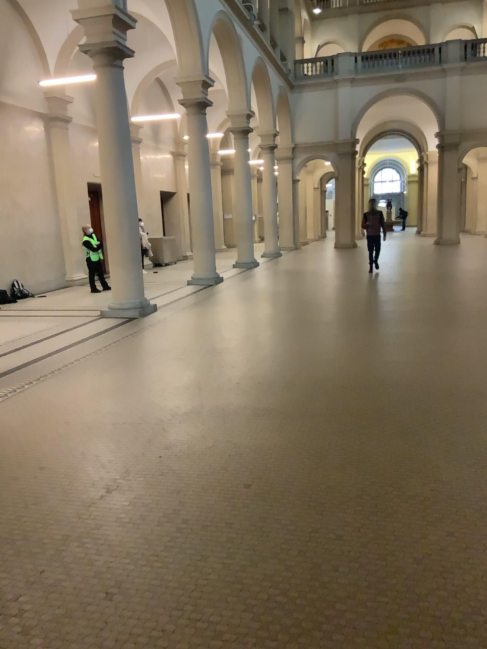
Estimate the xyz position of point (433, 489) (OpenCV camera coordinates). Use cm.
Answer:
(105, 95, 296)

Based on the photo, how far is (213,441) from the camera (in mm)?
3754

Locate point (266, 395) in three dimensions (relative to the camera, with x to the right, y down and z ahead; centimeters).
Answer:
(20, 67, 460)

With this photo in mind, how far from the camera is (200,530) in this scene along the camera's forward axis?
8.81 ft

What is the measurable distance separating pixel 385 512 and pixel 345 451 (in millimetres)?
743

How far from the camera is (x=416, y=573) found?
2.30m

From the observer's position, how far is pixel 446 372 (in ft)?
16.1

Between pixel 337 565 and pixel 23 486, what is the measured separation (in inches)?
75.8

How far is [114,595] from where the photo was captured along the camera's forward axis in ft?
7.33

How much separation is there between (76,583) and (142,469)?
1.07 meters

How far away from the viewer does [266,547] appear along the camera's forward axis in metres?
2.51

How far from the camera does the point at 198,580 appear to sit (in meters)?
2.30

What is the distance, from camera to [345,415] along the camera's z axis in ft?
13.4

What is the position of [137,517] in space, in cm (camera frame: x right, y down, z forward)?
(-55, 105, 282)

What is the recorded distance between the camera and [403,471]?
317 centimetres

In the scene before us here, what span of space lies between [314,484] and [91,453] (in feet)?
5.01
